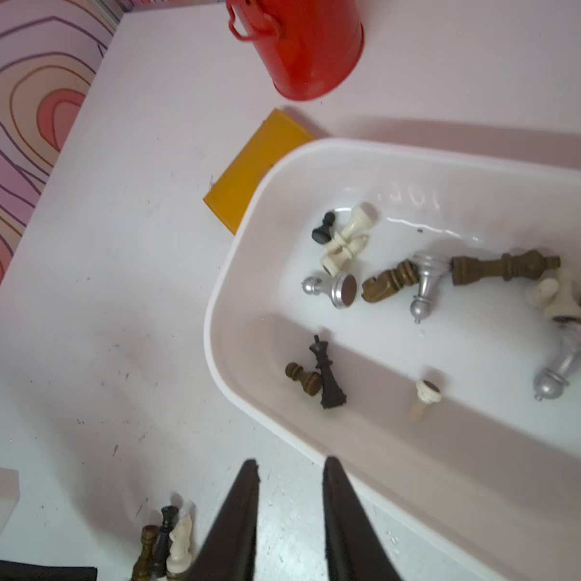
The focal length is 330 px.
The horizontal and vertical correction to target the red cup at pixel column 306, row 35 is 1 cm to the right and 14 cm up.
Depth-wise, along the approach, the red cup at pixel column 306, row 35 lies in front of the fingers by 26 cm.
Relative to my fingers, the small white pawn at pixel column 429, row 394 is on my right.
